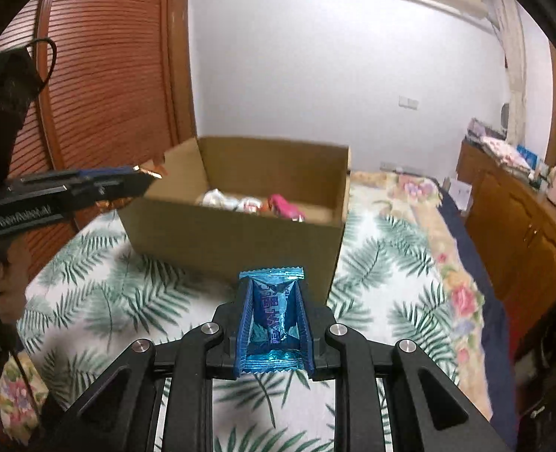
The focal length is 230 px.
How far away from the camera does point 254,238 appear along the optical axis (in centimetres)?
21.7

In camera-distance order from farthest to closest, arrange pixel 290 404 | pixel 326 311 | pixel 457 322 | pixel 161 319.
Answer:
pixel 457 322 → pixel 161 319 → pixel 290 404 → pixel 326 311

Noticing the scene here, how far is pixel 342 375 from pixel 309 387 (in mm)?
165

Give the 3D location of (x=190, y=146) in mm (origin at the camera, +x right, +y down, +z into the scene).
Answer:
(-175, -161, 419)

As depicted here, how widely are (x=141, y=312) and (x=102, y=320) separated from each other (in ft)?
0.213

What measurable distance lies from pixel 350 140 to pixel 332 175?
5.557ft

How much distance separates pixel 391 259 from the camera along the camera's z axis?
32.1cm

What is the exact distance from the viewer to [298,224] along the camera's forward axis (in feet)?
0.633

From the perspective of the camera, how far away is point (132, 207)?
252 mm

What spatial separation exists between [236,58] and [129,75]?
128.9cm

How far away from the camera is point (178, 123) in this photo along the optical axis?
1117 millimetres

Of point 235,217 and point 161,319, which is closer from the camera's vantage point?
point 235,217

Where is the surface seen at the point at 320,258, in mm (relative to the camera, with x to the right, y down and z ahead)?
(39, 30, 210)

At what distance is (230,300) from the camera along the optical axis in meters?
0.267

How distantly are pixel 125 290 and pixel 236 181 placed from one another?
302mm

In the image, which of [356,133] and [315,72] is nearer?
[315,72]

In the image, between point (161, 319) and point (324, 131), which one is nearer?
point (161, 319)

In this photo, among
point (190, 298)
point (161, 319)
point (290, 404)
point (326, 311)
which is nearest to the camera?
point (326, 311)

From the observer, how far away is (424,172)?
70.29 inches

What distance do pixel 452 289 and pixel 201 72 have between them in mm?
2462

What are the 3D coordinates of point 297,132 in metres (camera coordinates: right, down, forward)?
(0.174, -0.846, 1.947)

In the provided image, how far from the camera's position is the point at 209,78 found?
1812 mm

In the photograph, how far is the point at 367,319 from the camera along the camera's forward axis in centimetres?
24.0
